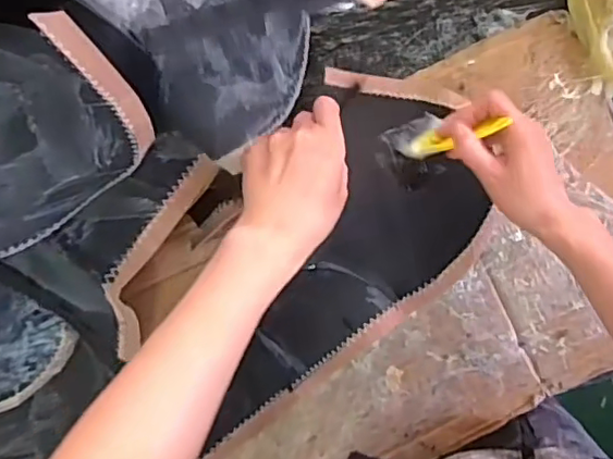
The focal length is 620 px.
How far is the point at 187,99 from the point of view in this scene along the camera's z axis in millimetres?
492

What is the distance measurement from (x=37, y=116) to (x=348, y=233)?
24.5cm

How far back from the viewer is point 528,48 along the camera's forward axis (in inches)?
20.70

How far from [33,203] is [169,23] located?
16.7 centimetres

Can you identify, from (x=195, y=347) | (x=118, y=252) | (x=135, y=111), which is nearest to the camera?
(x=195, y=347)

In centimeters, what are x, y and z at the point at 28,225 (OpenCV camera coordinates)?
(-18.5, -0.6, 49.5)

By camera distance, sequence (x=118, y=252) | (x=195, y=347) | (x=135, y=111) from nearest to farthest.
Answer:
1. (x=195, y=347)
2. (x=135, y=111)
3. (x=118, y=252)

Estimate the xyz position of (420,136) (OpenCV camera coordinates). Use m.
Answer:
(0.101, -0.082, 0.530)

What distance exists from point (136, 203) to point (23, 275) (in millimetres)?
122

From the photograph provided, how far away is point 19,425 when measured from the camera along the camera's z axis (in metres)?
0.624

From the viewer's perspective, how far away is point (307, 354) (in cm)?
57.0

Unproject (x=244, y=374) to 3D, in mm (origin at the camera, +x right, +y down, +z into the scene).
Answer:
(-46, 123, 579)

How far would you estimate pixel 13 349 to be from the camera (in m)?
0.590

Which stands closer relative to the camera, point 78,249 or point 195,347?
point 195,347

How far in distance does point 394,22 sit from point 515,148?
7.57 inches

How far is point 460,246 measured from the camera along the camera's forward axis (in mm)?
541

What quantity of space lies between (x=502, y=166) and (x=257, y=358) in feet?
0.895

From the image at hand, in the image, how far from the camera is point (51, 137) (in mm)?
451

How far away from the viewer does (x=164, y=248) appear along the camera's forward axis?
0.586 meters

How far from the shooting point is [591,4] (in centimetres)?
49.9

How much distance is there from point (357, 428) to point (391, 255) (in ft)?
0.509

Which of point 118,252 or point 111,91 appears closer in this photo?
point 111,91

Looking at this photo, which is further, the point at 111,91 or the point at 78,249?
the point at 78,249
